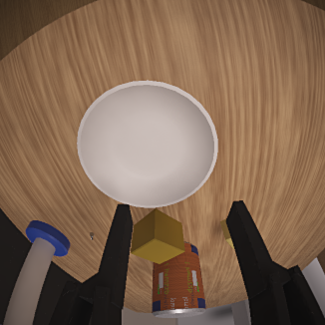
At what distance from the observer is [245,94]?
0.126 m

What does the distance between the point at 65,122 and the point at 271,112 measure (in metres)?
0.197

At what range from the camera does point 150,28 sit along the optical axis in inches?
3.92

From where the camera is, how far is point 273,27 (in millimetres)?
90

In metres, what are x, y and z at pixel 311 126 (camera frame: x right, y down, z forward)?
(0.173, -0.045, 0.137)

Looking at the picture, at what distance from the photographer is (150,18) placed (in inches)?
3.74

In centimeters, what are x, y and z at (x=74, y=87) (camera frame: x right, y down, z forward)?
(-7.6, -6.6, 12.1)

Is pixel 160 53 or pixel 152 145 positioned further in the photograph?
pixel 152 145

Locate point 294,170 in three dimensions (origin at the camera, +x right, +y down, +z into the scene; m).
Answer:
(0.170, 0.008, 0.169)

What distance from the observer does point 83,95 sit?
0.125m

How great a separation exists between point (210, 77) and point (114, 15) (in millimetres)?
94

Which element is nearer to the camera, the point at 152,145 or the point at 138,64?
the point at 138,64

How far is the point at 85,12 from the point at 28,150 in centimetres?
15.5

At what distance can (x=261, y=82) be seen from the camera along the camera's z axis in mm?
119

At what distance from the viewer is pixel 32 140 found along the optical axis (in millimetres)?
144

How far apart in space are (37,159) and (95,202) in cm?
8.9

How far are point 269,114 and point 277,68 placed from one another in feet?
0.151

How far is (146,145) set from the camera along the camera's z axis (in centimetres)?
14.7

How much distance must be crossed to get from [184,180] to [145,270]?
255 millimetres

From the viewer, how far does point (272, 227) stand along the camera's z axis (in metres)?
0.231
